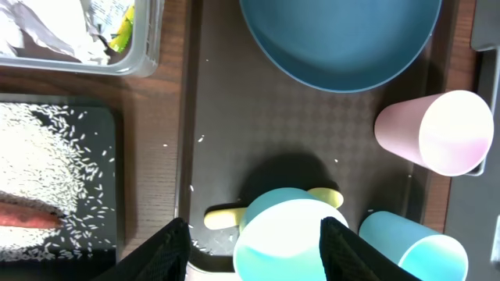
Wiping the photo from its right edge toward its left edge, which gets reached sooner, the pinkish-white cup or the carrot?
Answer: the pinkish-white cup
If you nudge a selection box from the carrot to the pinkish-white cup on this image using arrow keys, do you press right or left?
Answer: right
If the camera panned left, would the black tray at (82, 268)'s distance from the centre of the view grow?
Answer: no
